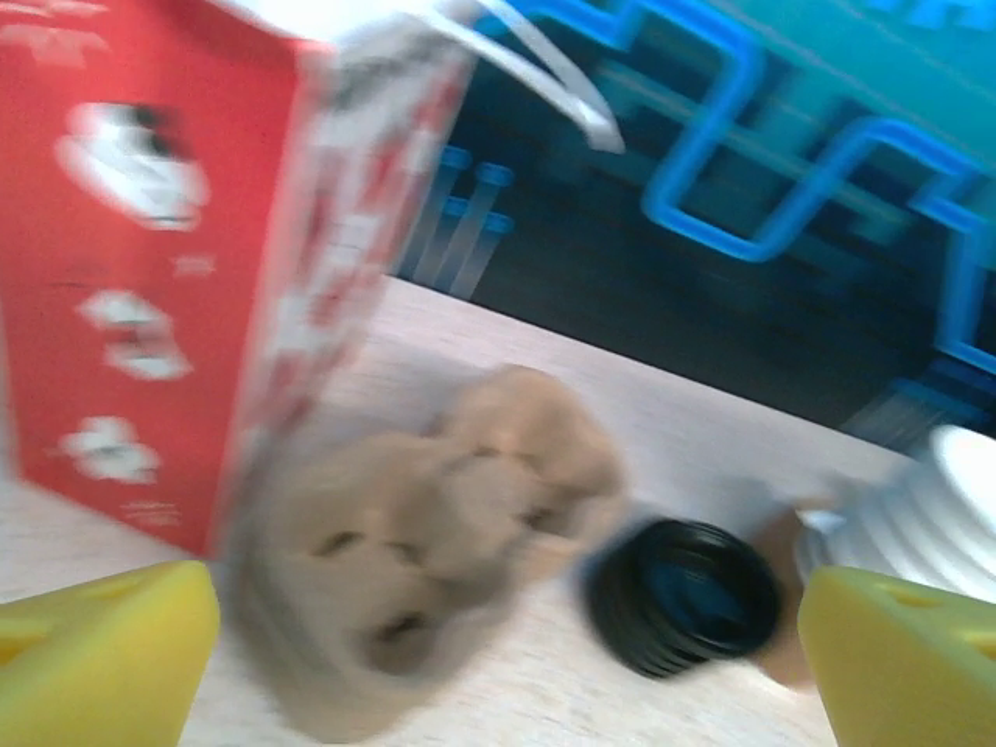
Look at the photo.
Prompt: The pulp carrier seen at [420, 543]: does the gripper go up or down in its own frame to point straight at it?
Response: down

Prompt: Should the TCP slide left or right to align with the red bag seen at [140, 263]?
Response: left

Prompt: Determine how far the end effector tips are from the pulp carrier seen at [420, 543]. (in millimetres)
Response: 207 mm

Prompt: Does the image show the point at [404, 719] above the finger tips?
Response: no

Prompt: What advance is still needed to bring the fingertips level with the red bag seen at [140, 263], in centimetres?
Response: 13.2 cm

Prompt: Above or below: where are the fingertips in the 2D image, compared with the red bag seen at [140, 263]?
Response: below

